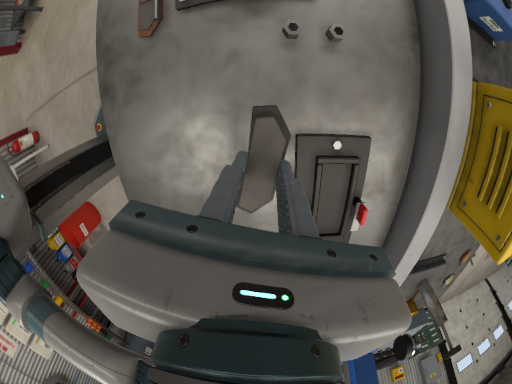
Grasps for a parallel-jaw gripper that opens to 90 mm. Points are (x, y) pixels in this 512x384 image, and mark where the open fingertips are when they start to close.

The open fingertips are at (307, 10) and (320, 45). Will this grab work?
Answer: No

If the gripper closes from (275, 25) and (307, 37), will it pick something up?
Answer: Yes

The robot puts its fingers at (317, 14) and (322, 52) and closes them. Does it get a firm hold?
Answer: No

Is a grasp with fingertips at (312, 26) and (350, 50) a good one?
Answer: Yes

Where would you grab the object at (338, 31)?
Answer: [[322, 22], [346, 46]]

